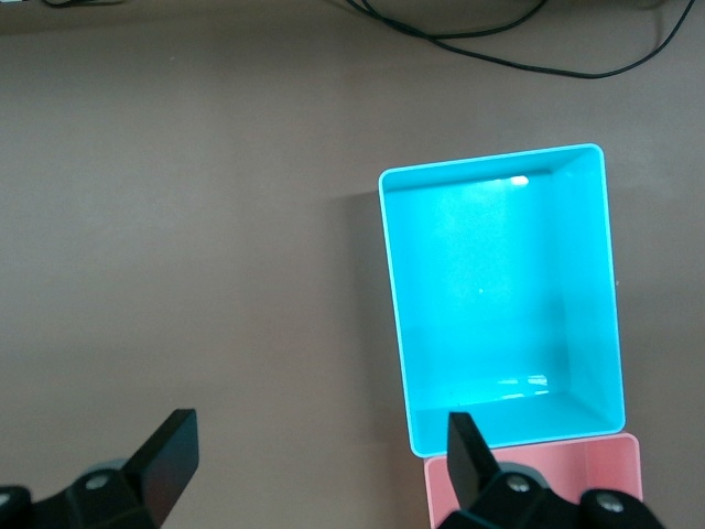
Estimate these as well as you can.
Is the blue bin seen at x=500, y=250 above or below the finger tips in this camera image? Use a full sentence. In the camera image, the blue bin seen at x=500, y=250 is above the finger tips.
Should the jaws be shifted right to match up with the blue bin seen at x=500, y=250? Yes
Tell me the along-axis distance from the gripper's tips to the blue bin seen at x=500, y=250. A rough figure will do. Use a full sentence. Depth-wise, along the approach, the blue bin seen at x=500, y=250 lies in front of the fingers by 0.40 meters.
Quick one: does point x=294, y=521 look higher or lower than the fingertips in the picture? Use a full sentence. In the picture, point x=294, y=521 appears lower than the fingertips.
